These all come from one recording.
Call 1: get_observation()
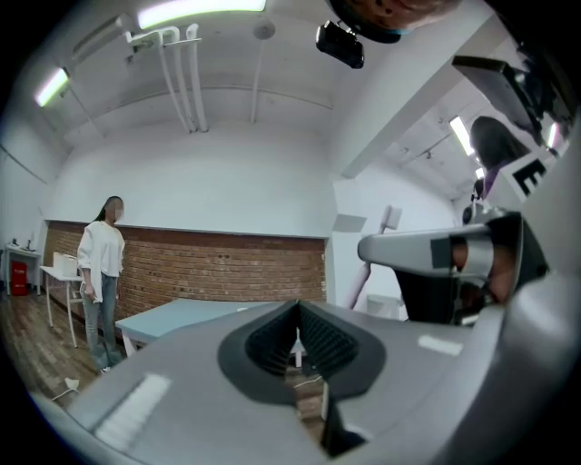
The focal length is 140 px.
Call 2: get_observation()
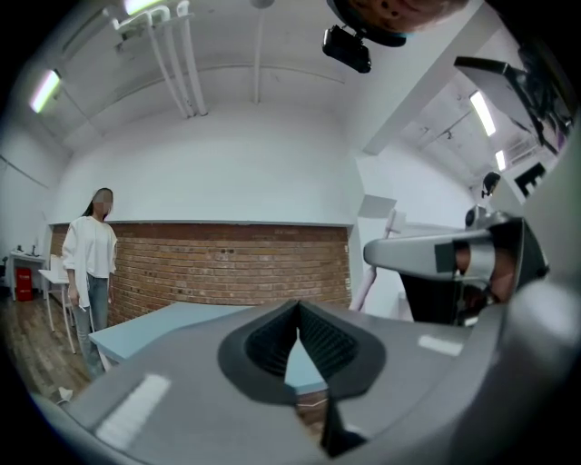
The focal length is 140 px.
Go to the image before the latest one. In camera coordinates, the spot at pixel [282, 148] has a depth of 1.56 metres.
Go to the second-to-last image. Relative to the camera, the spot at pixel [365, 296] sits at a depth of 1.31 metres.
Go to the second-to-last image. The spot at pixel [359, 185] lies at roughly 1.81 metres from the camera.
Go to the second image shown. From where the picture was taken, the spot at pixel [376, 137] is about 0.96 metres away.
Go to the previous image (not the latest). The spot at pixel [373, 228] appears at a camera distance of 1.66 metres.
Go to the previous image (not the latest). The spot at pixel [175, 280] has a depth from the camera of 1.02 metres.
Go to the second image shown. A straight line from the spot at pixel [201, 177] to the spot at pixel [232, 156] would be 0.32 metres long.
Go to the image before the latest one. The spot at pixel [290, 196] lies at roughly 1.42 metres from the camera.
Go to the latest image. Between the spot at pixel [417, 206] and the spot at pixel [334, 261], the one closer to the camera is the spot at pixel [334, 261].
